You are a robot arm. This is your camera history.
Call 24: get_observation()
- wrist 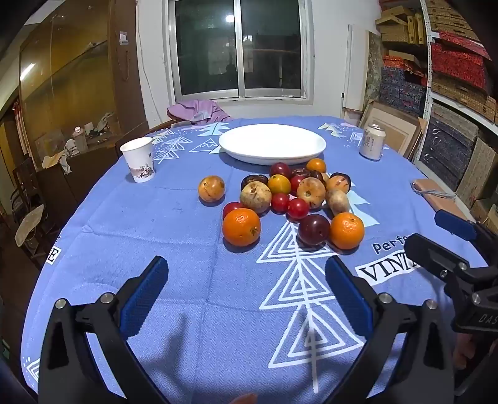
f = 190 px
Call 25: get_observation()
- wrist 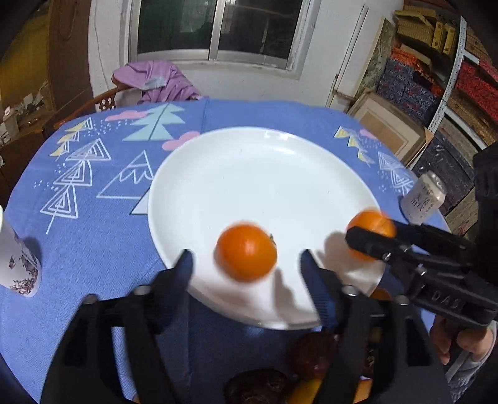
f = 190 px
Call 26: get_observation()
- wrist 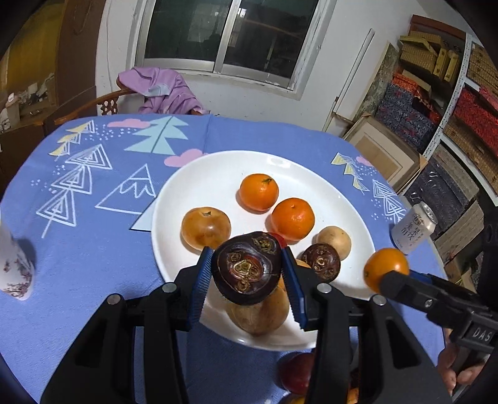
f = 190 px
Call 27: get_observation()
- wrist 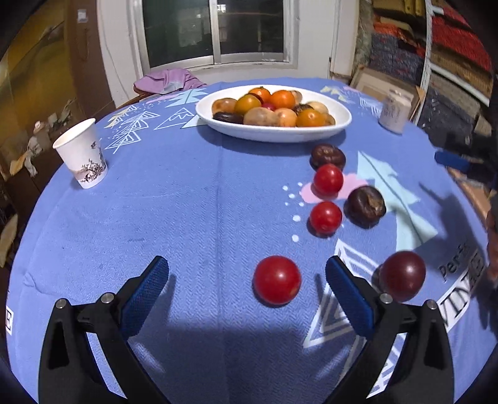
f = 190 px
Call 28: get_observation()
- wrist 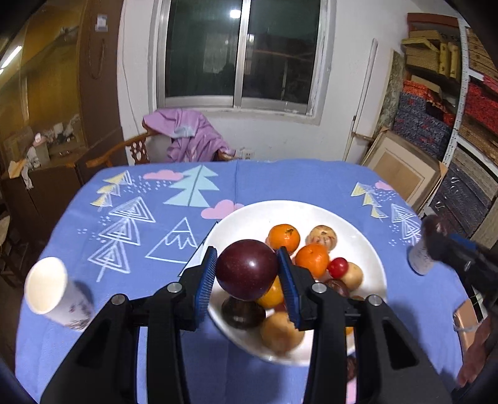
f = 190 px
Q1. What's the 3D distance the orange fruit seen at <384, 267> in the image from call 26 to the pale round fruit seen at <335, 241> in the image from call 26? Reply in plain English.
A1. It comes to 9.0 cm.

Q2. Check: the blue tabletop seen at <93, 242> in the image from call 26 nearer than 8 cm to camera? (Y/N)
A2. N

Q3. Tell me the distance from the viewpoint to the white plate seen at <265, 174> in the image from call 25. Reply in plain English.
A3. Looks like 24.0 cm.

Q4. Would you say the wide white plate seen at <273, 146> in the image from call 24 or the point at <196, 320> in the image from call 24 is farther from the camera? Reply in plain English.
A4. The wide white plate seen at <273, 146> in the image from call 24 is farther.

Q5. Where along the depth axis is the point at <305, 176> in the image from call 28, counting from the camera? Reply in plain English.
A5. The camera is 45.7 cm from the point at <305, 176> in the image from call 28.

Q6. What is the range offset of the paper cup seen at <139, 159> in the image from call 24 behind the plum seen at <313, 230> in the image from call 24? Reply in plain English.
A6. Looks like 12.9 cm.

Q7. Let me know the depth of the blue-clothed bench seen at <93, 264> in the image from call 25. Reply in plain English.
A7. 13.4 cm.

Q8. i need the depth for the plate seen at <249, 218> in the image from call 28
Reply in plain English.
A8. The plate seen at <249, 218> in the image from call 28 sits about 29.8 cm away.

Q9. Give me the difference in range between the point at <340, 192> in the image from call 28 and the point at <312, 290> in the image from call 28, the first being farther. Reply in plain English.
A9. Roughly 34.8 cm farther from the camera.

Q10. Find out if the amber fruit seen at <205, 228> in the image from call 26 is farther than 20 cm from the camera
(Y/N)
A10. N

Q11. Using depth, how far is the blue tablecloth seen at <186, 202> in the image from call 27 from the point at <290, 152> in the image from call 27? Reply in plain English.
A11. Just about 14.1 cm.

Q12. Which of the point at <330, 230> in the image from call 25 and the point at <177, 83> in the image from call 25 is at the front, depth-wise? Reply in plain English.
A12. The point at <330, 230> in the image from call 25 is closer.

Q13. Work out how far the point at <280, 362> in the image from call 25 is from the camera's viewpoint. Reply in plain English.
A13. That's 11.2 cm.

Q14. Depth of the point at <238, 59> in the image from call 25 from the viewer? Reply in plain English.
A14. Roughly 100.2 cm from the viewpoint.

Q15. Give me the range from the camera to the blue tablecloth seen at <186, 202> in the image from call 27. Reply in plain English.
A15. 18.0 cm from the camera.

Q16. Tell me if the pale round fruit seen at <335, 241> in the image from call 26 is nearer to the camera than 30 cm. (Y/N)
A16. Y

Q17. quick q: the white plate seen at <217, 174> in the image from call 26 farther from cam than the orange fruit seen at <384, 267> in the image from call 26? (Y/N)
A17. Y

